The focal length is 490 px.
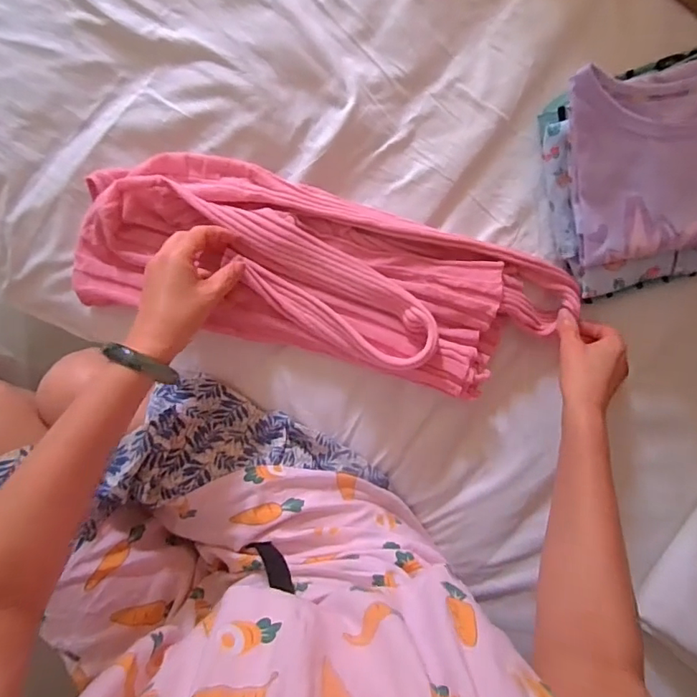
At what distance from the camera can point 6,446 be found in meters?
0.480

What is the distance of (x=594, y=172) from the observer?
0.506m

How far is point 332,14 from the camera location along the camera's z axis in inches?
19.89

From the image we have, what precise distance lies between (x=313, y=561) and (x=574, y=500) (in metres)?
0.263

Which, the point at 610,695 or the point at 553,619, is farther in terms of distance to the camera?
the point at 553,619

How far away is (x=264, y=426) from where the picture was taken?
54.3 centimetres

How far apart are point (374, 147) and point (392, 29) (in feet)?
0.394

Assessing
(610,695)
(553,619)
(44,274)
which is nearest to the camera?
(610,695)

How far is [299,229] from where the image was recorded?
0.517 m

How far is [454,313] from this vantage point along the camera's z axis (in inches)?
20.72

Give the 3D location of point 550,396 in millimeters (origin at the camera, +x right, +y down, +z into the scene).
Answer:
(234, 56, 567)

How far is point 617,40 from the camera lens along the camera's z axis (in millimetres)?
524

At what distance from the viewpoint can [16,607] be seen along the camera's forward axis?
1.080ft

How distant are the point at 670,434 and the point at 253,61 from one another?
2.063ft

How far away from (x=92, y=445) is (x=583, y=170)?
1.745 feet

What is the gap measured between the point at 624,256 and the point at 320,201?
0.325 metres

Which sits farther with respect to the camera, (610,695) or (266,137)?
(266,137)

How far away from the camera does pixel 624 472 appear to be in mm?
587

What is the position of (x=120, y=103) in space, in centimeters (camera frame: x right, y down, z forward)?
(-23.4, -25.2, 50.3)

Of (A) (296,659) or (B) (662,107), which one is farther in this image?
(B) (662,107)

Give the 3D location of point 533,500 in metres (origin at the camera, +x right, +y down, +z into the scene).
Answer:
(0.219, 0.180, 0.582)

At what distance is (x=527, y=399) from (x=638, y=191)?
0.809 ft

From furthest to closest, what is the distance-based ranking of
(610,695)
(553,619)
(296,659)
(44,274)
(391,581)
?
(44,274)
(391,581)
(553,619)
(610,695)
(296,659)
